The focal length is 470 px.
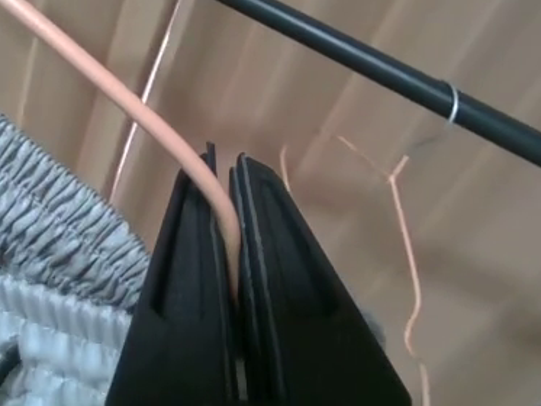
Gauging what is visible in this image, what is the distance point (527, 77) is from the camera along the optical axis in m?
0.569

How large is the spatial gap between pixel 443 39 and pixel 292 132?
0.207 metres

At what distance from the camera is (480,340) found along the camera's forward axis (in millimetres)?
756

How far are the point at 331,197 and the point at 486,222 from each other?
198 mm

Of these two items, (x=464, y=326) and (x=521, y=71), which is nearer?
(x=521, y=71)

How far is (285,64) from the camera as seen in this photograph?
1.995 ft

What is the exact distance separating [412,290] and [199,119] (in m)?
0.403

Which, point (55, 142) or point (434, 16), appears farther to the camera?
point (55, 142)

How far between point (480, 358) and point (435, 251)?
0.664 ft

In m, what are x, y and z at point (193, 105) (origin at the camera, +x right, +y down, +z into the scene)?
(-0.110, -0.139, 0.659)

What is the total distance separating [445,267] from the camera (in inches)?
28.01

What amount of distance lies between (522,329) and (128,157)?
2.061ft

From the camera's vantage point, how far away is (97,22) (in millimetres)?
611

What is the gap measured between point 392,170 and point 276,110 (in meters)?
0.172

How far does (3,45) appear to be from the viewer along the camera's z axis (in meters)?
0.681

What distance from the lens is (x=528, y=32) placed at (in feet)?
1.790

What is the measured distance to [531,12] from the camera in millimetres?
536

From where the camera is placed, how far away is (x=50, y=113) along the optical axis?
70.0 centimetres

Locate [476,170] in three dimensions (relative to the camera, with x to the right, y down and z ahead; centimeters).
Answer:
(25.3, -4.1, 63.3)

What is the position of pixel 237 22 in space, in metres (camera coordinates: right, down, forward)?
(-0.043, -0.230, 0.596)
